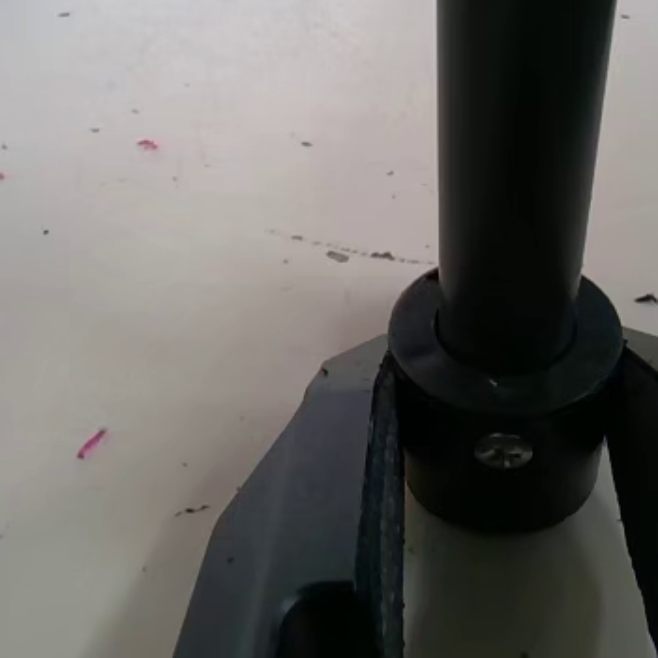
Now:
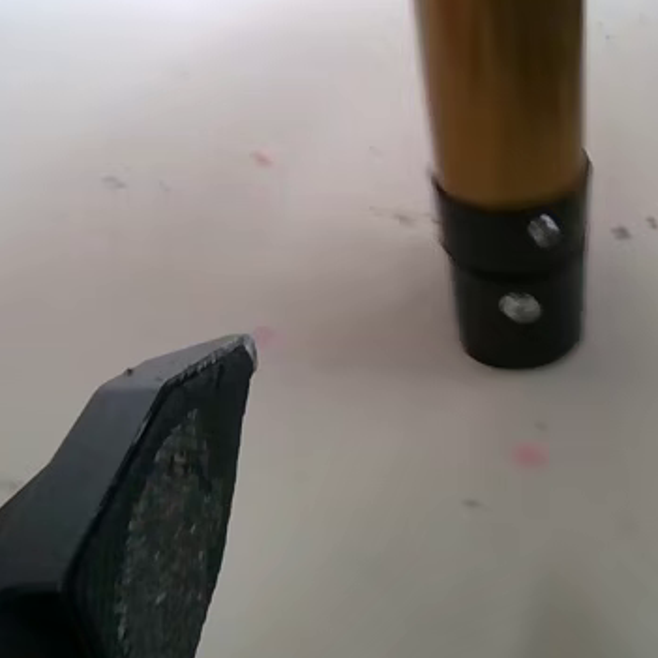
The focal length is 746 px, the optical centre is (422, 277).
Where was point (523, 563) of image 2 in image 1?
out of view
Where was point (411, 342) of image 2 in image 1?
hidden
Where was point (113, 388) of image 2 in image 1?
on the gripper
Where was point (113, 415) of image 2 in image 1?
on the gripper
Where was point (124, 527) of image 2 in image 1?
on the gripper
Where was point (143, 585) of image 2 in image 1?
on the gripper
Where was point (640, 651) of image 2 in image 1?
out of view
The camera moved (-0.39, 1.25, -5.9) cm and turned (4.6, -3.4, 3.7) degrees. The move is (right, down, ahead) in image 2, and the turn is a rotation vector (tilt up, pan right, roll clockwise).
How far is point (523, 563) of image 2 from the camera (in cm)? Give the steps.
In image 1: out of view, so can't triangulate
Depth ≈ 12.2 cm
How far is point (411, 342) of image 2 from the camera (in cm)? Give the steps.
In image 1: hidden, so can't triangulate
Depth ≈ 16.9 cm
